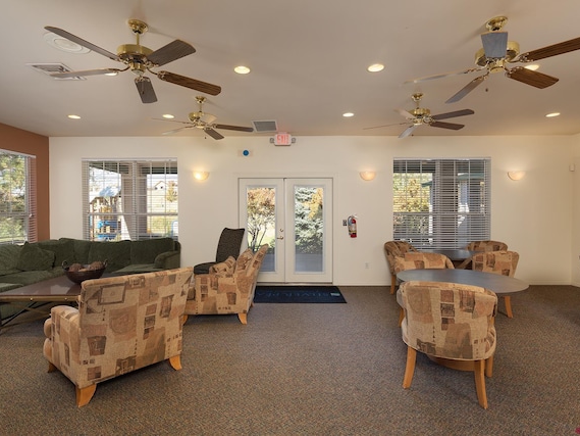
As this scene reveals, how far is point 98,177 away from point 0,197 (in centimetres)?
143

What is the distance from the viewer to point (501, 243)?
4.87 metres

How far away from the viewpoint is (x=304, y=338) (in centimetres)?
332

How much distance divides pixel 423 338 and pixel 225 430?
4.92 feet

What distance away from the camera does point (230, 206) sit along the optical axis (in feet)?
18.6

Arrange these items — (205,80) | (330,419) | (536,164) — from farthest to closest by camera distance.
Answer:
(536,164) → (205,80) → (330,419)

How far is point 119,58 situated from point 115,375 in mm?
2370

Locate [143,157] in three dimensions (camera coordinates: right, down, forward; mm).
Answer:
(-2800, -1146, 5699)

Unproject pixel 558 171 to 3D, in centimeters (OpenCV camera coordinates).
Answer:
(500, -87, 553)

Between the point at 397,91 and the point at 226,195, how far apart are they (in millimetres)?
3448

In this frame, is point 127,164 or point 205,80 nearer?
point 205,80

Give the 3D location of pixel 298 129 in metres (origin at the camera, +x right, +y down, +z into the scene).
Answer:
(0.14, -1.54, 5.18)

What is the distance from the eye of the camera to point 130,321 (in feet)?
7.29

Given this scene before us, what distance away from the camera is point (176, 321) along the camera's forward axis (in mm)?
2548

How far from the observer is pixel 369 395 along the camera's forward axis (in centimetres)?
228

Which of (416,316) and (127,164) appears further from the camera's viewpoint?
(127,164)

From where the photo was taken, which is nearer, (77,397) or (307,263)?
(77,397)

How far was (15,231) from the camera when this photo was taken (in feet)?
17.0

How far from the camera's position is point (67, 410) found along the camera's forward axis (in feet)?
6.94

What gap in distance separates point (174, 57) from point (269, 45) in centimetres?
86

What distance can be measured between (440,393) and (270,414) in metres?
1.32

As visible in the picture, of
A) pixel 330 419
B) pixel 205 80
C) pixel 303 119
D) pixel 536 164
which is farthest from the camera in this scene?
pixel 536 164

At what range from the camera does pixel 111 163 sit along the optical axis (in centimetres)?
576
